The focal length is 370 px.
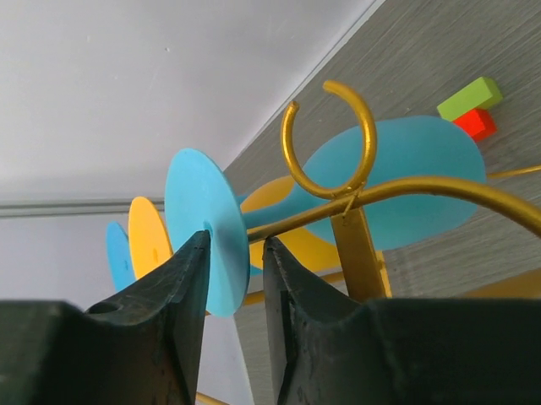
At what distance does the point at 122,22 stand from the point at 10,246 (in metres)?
0.547

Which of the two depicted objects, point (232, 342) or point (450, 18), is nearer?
point (450, 18)

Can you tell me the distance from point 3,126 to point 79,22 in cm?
23.6

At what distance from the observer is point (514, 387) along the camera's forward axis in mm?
31

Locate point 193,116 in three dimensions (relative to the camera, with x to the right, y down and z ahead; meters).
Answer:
(-0.138, -0.153, 0.644)

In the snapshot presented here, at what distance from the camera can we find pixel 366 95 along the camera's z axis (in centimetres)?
51.5

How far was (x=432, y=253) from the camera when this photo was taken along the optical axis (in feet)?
1.454

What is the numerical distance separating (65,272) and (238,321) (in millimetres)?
391

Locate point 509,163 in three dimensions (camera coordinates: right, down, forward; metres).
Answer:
(0.234, -0.039, 0.376)

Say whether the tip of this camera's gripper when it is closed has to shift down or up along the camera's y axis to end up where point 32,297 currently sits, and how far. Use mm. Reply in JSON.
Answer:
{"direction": "down", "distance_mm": 174}

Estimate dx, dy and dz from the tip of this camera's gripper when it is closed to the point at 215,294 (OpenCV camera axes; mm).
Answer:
(-9, 22, 5)

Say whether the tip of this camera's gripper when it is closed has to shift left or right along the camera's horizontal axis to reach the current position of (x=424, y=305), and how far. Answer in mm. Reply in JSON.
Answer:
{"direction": "right", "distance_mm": 30}

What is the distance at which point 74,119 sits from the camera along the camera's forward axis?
1.834ft

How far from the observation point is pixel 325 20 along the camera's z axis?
527mm

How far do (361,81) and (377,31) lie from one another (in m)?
0.065

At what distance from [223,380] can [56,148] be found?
0.614m

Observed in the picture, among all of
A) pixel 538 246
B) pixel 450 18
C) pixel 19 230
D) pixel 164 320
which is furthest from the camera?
pixel 19 230

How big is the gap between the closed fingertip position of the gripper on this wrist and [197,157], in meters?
0.039

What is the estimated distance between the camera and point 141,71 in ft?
1.678

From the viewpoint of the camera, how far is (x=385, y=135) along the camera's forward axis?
8.14 inches

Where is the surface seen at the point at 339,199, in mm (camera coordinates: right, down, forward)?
(23, -1, 128)

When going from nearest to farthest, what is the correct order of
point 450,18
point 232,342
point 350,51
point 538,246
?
point 538,246 < point 450,18 < point 350,51 < point 232,342

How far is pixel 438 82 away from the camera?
43.2cm

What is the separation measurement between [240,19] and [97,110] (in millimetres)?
263

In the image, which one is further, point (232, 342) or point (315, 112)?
point (232, 342)

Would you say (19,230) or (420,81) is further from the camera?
(19,230)

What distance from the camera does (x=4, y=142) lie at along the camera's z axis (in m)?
0.559
